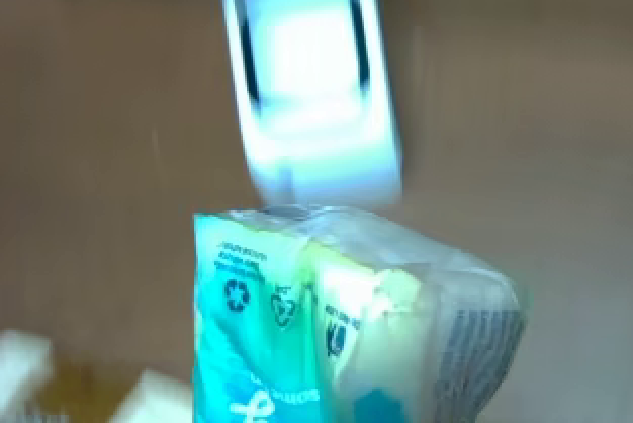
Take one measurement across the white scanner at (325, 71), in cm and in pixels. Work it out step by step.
Actual span ≈ 9.3 cm
Edge pixels: (232, 86), (386, 62)
Span in pixels = √((386 - 232)² + (86 - 62)²) = 156 px
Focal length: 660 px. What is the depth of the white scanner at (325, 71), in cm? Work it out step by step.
Depth = focal length × actual span / span in pixels = 660 × 9.3 / 156 = 39.3 cm
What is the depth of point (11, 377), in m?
0.43
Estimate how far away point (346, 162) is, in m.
0.40
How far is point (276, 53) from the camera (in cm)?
39.1
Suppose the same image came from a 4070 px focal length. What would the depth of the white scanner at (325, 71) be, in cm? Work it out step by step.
Depth = focal length × actual span / span in pixels = 4070 × 9.3 / 156 = 242.6 cm
